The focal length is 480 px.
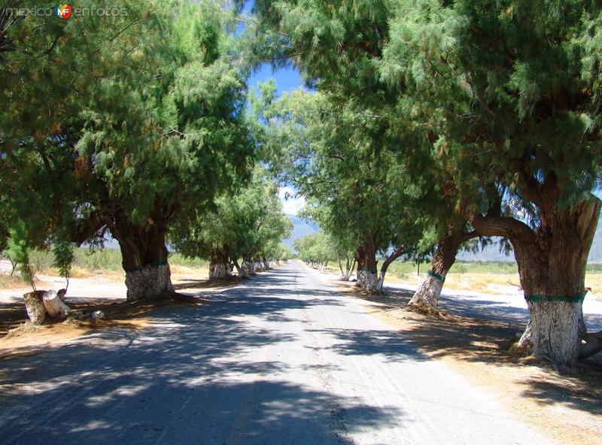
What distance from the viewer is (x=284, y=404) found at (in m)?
5.69

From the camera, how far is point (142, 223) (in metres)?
14.2

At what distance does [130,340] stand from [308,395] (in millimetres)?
5305

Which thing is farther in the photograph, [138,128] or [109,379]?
[138,128]

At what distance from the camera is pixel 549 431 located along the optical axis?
16.9 ft

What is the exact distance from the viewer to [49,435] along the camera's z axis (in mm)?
4500

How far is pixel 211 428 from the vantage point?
190 inches

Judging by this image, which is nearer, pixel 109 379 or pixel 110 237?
pixel 109 379

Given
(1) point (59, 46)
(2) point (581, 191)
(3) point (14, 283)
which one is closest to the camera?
(2) point (581, 191)

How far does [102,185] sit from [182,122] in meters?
3.23

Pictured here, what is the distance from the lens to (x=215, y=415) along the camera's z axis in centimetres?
523

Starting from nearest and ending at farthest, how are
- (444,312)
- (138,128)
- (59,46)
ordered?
(59,46) < (138,128) < (444,312)

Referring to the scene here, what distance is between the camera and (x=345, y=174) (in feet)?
61.1

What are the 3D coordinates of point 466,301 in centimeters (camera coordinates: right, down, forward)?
(1249, 594, 3603)

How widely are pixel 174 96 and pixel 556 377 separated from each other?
12.4 metres

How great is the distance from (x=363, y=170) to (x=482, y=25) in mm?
10022

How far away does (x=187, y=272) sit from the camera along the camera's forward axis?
224 ft

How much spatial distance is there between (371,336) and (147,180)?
7386mm

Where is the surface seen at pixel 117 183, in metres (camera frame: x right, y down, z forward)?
(-5.22, -1.12, 13.53)

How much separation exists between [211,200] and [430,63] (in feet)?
35.4

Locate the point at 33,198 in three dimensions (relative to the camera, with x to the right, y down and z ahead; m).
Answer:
(-6.05, -0.55, 10.77)

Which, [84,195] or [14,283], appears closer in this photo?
[84,195]

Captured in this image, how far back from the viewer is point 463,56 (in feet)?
24.2
